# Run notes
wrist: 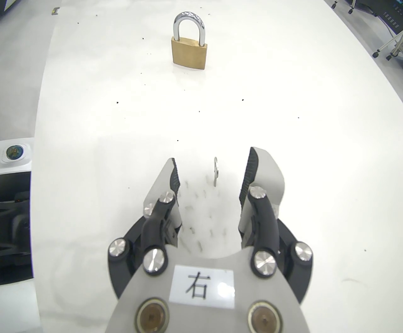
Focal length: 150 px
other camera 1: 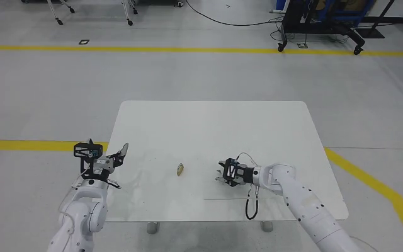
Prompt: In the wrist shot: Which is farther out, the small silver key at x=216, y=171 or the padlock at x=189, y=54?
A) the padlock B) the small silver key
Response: A

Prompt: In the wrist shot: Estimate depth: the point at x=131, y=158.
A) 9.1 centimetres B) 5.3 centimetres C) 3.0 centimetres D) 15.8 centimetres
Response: D

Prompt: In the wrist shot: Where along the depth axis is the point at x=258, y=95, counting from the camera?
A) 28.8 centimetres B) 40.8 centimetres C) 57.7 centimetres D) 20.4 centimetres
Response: D

